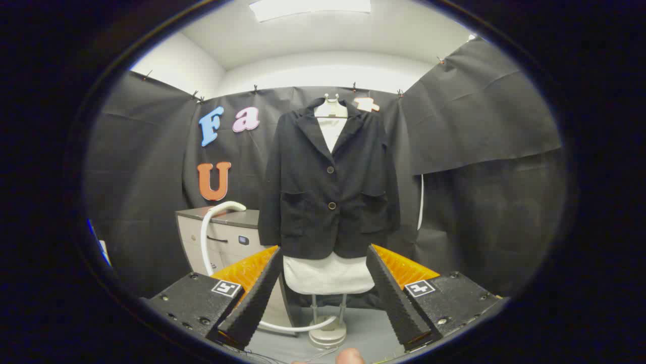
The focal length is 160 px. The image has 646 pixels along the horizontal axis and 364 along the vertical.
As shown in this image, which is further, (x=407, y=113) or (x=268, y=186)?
(x=407, y=113)

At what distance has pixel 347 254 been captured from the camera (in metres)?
0.480

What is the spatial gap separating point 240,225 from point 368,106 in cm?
119.7

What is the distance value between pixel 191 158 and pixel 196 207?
0.403m

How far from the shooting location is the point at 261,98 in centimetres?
96.7

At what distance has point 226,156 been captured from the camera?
930 millimetres

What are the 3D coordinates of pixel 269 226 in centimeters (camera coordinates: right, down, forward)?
(-19.8, 16.5, 50.9)

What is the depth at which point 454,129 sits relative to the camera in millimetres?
561

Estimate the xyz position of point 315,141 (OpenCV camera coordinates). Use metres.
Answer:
(-0.043, -0.166, 0.535)

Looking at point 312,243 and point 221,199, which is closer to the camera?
point 312,243

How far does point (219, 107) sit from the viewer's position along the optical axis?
888mm

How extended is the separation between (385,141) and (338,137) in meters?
0.190

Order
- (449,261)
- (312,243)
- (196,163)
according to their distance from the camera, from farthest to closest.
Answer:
(196,163)
(449,261)
(312,243)

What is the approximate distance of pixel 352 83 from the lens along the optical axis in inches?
42.89

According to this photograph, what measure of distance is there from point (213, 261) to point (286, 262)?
14.23 inches

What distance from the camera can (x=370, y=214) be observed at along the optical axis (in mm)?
514

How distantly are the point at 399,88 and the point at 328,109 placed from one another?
1023 mm

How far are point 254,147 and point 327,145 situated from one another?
0.638 metres

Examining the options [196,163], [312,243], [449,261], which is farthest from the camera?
[196,163]

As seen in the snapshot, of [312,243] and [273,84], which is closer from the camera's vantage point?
[312,243]

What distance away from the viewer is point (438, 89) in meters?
0.591

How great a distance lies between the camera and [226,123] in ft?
3.007

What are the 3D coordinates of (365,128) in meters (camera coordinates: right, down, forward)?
(0.138, -0.234, 0.559)
